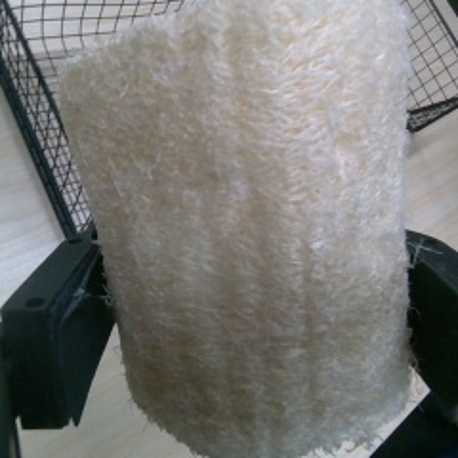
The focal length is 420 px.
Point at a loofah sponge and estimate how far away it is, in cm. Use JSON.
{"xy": [243, 229], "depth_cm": 6.3}
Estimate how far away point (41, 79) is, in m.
0.21
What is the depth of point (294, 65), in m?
0.06
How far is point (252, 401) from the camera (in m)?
0.07
